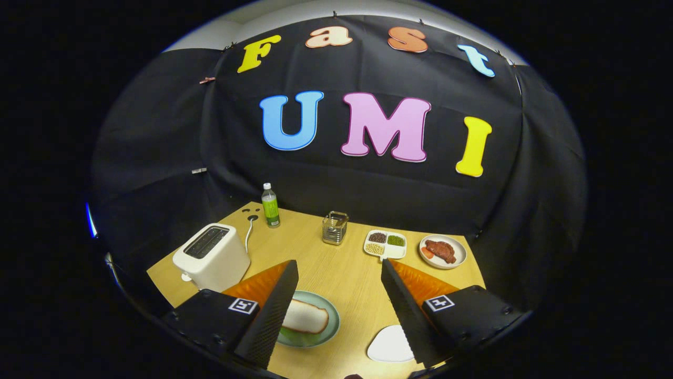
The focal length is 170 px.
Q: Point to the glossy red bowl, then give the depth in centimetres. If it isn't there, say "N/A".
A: N/A
